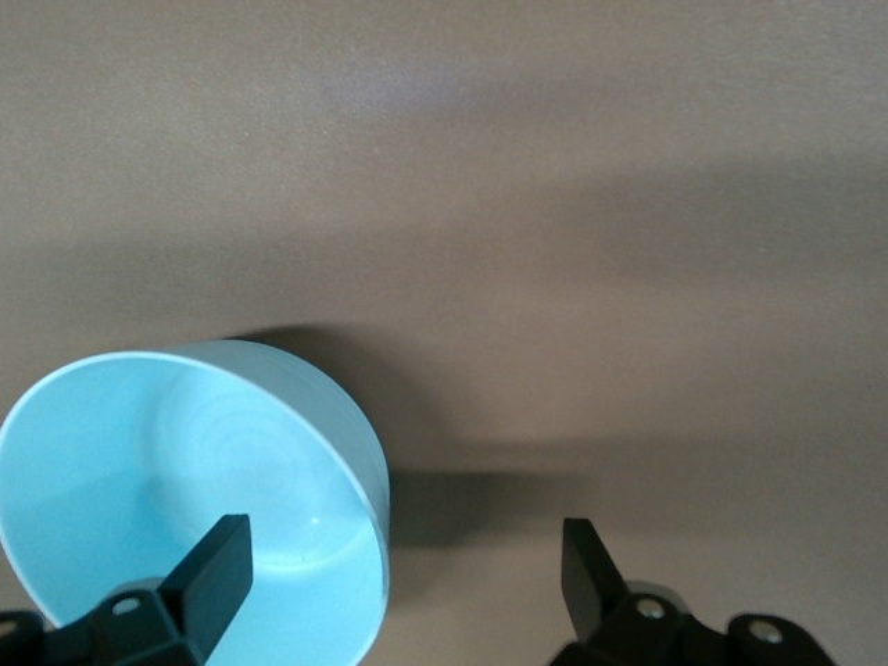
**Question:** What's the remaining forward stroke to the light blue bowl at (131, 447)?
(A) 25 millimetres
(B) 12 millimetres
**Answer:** A

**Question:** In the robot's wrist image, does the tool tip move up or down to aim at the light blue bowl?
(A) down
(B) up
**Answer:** B

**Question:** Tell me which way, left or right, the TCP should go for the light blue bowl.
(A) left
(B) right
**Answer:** A

